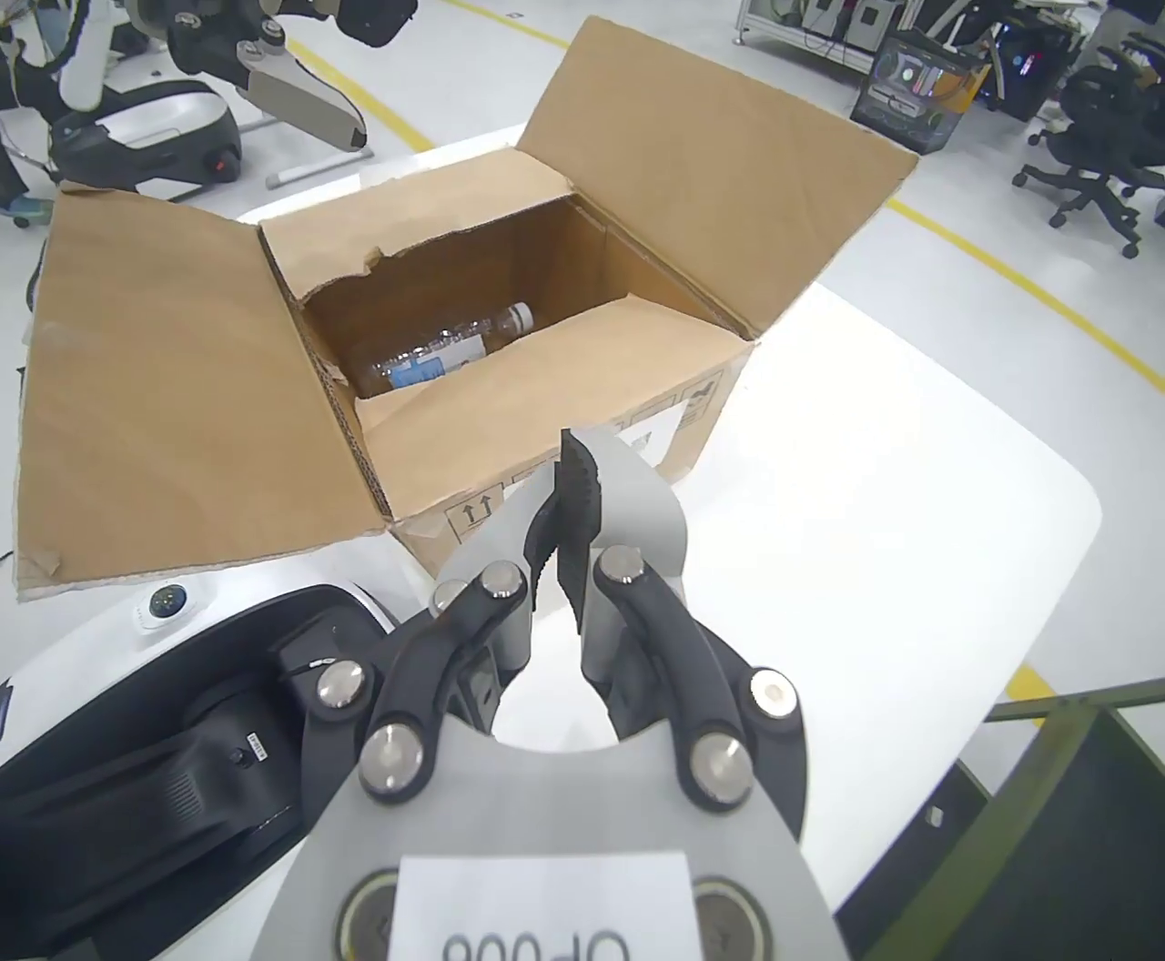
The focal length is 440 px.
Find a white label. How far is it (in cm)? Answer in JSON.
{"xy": [616, 905], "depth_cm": 4.5}
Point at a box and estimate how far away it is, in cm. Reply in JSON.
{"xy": [669, 198], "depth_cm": 29.3}
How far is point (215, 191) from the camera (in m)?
1.756
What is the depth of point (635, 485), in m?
0.102
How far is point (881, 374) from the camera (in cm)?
46.0
